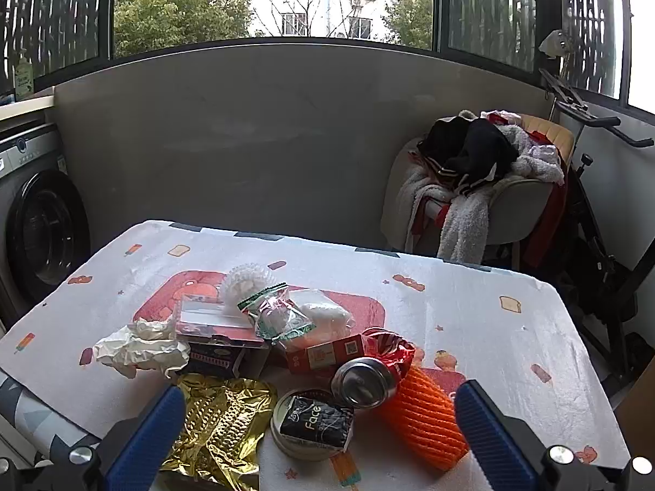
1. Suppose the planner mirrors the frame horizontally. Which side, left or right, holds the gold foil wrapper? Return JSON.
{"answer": "right"}
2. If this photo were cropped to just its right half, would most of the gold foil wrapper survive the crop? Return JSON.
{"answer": "no"}
